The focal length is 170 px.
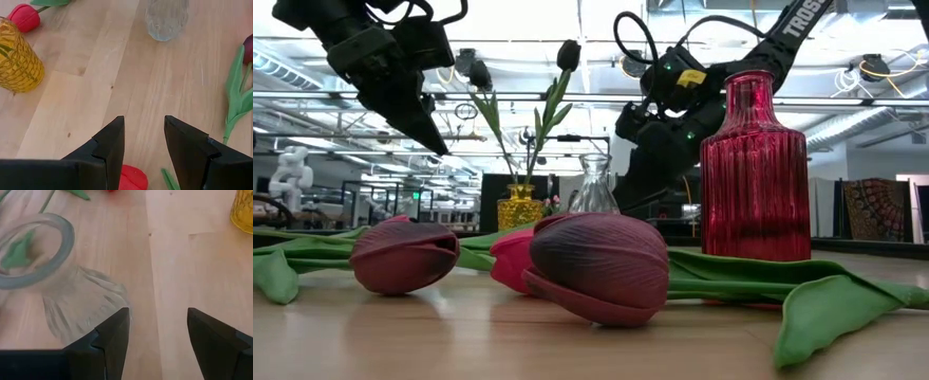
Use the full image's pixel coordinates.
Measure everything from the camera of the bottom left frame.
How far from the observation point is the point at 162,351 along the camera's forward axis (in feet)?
0.468

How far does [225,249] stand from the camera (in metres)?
0.181

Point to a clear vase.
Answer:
(53,279)

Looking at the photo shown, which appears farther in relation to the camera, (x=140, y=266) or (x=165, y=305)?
(x=140, y=266)

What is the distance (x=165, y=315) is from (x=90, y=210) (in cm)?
19.0

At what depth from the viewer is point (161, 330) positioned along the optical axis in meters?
0.151

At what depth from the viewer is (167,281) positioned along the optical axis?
0.175 meters

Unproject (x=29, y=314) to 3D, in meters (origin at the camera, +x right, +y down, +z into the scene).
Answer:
(-0.099, 0.031, 0.184)

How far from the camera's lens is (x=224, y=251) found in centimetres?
18.0

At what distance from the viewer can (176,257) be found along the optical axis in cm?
18.7

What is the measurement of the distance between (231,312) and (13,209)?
340mm

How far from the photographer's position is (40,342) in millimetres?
167

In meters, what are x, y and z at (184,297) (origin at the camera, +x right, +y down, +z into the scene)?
(0.057, 0.013, 0.162)

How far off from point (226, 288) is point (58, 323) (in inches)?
6.66

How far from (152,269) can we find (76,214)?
150 millimetres

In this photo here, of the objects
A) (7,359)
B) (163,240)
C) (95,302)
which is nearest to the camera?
(7,359)

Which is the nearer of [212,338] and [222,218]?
[212,338]

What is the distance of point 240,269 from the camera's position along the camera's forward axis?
16.6 centimetres
